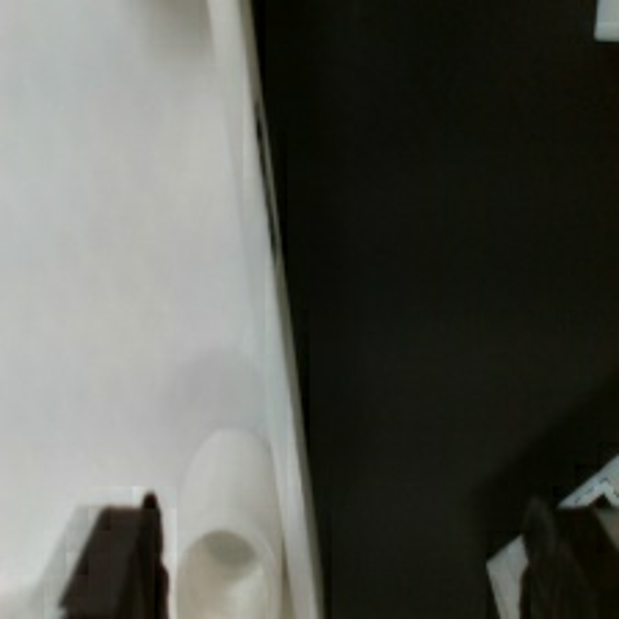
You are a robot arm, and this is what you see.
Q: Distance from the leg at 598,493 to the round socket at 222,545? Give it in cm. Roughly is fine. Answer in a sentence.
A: The straight-line distance between the round socket at 222,545 and the leg at 598,493 is 13 centimeters.
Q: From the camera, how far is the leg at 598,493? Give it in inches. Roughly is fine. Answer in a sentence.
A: The camera sees the leg at 598,493 at a depth of 6 inches.
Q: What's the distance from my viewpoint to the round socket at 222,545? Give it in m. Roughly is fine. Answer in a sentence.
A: The round socket at 222,545 sits 0.14 meters from the camera.
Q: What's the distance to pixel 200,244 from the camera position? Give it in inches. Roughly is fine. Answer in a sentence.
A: From the lens, pixel 200,244 is about 5 inches away.
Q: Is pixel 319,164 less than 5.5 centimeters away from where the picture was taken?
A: no
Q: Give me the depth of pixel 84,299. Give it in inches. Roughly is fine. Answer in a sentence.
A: Looking through the camera, pixel 84,299 is about 5 inches away.
